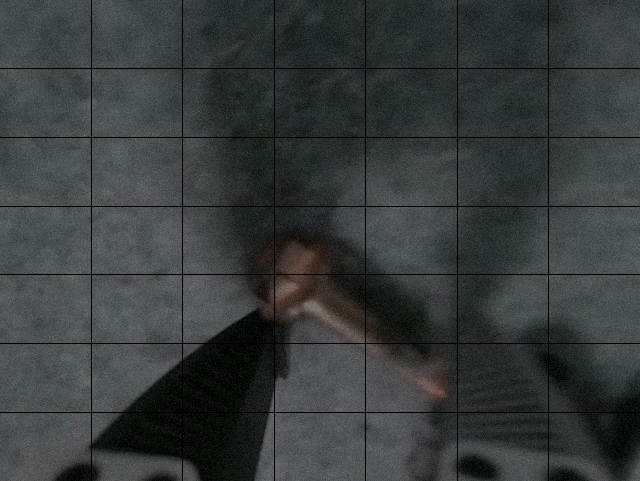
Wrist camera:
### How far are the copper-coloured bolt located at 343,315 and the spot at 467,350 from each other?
2.6 centimetres.

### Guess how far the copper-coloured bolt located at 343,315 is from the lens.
10.9 centimetres.

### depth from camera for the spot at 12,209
10.5 centimetres.

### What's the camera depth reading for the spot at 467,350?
9.9 centimetres.

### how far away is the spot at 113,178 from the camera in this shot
10.2 centimetres.

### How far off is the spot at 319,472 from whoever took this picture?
14.0 centimetres.

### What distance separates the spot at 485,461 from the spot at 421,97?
6.3 centimetres.

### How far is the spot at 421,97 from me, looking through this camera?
9.6 centimetres.

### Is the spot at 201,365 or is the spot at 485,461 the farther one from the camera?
The spot at 201,365.

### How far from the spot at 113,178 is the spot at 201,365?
4.2 centimetres.

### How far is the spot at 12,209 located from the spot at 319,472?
10.1 centimetres.

